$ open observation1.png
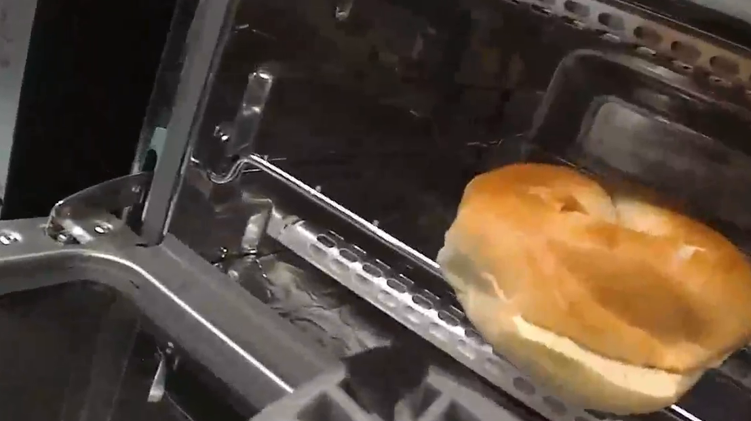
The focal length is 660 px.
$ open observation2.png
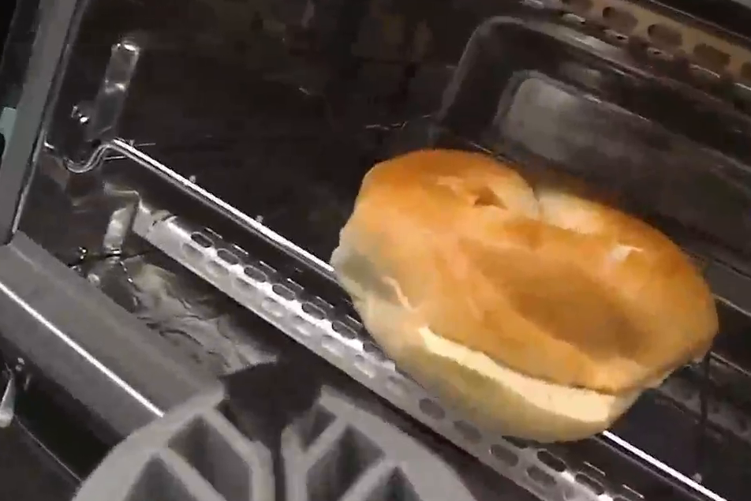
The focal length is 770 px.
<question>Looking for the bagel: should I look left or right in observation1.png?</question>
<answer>Right</answer>
